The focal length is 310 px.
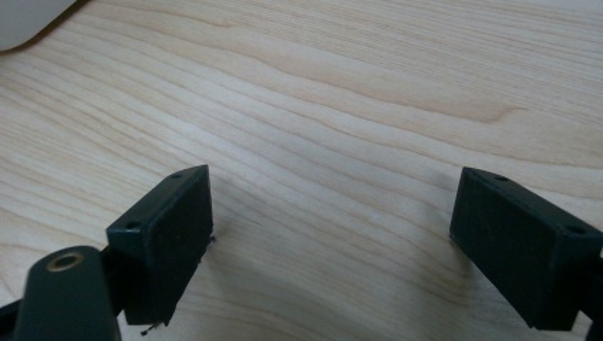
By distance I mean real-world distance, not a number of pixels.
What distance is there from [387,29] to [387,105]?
4.8 centimetres

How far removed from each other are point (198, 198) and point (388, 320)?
2.53 inches

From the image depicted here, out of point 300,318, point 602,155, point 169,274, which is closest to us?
point 169,274

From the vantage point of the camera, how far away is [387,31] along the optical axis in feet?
0.482

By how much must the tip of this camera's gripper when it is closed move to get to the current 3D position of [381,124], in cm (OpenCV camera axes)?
(2.3, -2.5, 0.9)

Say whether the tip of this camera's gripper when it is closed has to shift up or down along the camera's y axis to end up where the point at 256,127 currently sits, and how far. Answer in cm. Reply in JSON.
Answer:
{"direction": "up", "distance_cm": 2.4}

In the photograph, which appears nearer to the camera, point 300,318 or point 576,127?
point 300,318

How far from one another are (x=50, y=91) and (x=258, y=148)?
10.0 cm

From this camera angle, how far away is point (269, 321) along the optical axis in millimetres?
90

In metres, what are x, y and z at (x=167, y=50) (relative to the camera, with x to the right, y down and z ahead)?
(-0.064, -0.057, 0.146)

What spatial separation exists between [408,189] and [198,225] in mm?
70

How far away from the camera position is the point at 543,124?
0.389ft

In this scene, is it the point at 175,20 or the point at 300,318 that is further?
the point at 175,20

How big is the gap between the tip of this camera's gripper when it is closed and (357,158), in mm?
16

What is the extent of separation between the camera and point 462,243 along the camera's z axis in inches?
3.66

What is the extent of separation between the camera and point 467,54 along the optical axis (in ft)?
0.452

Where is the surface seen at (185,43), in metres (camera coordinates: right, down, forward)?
(-0.056, -0.061, 0.148)

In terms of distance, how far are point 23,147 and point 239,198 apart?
0.303 feet

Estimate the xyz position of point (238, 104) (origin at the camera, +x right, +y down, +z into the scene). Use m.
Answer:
(-0.026, -0.027, 0.129)

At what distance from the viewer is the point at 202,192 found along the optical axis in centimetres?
8.5

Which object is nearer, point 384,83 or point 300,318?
point 300,318

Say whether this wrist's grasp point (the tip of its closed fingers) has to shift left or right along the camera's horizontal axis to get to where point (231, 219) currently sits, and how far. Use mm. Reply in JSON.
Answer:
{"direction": "left", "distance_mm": 33}

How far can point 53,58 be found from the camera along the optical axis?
146mm

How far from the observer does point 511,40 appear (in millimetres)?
141

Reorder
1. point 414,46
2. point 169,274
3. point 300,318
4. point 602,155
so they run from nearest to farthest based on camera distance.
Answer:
point 169,274 → point 300,318 → point 602,155 → point 414,46

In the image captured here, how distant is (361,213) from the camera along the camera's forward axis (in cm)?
10.4

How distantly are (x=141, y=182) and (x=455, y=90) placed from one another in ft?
0.425
